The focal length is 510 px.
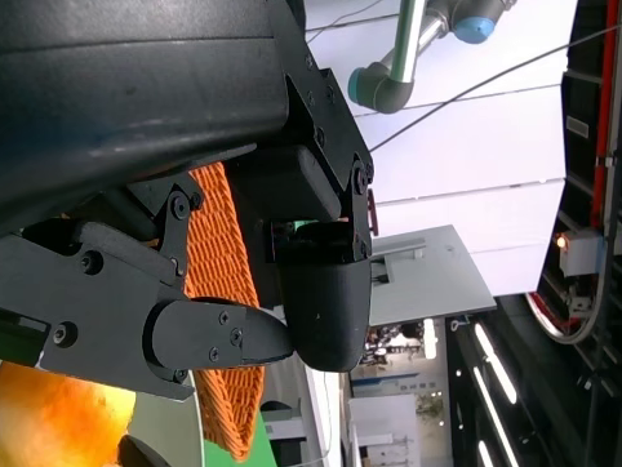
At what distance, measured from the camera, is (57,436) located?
0.15 metres

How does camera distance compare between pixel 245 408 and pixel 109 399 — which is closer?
pixel 109 399

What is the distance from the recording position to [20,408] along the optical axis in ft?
0.49

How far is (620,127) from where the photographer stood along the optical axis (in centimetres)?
400.7

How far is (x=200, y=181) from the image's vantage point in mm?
503

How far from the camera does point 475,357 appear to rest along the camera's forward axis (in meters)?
5.56

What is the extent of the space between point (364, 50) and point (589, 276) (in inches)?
168.59

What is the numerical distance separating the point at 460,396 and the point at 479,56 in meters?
4.51

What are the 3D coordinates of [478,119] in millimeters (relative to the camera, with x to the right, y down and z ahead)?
(668, -455, 2056)

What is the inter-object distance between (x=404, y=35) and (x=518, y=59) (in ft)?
2.48

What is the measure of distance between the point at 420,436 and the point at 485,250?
3889mm

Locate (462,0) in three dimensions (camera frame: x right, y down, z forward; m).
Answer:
(0.476, -0.732, 1.631)

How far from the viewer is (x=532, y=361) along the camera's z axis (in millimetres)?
5482

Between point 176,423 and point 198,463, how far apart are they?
2.8 cm

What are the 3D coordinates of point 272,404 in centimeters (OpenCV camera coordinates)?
(-15.7, 70.2, 202.6)

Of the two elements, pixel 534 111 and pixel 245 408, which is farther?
pixel 534 111

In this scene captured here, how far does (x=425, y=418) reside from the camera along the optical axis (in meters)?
5.55

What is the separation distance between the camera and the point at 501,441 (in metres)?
5.58

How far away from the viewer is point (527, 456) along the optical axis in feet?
18.31

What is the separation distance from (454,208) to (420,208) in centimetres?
14.9

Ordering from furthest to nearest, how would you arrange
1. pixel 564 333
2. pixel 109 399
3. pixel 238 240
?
pixel 564 333
pixel 238 240
pixel 109 399

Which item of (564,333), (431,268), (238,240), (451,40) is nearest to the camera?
(238,240)

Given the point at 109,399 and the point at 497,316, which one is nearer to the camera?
the point at 109,399
